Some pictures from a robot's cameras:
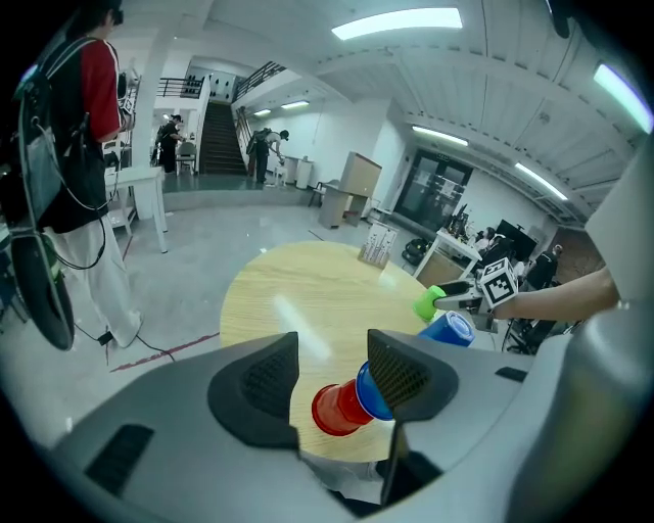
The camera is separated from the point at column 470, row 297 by 0.263 m.
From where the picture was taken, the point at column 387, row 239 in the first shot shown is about 0.507 m away.
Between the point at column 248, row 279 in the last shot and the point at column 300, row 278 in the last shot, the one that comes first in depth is the point at column 248, row 279 in the last shot.
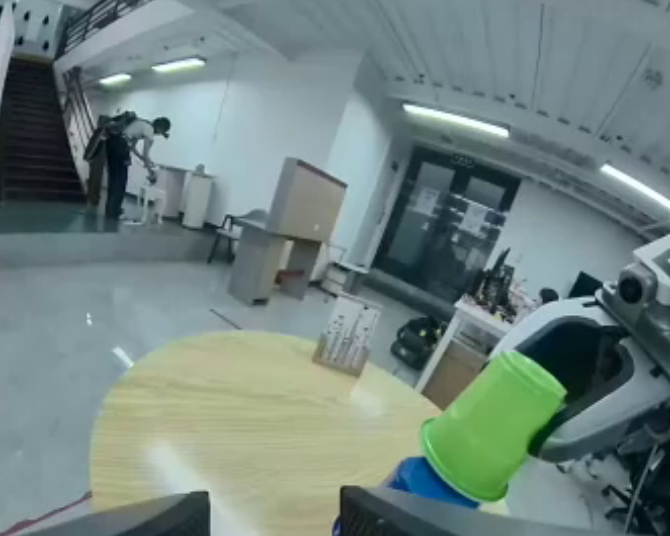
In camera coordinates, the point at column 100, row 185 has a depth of 3.254 m.
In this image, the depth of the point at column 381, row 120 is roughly 4.047 m.
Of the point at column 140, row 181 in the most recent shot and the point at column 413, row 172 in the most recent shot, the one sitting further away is the point at column 413, row 172 in the most recent shot.
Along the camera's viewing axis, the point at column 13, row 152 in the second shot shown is 2.566 m out.
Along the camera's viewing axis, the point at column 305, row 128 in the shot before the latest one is 3.404 m out.
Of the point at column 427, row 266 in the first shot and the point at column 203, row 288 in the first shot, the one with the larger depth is the point at column 427, row 266 in the first shot.
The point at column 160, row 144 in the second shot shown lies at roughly 4.248 m from the camera.
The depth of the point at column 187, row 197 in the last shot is 3.733 m.
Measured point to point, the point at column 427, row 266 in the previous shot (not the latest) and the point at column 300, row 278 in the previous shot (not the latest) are 1.978 m apart.
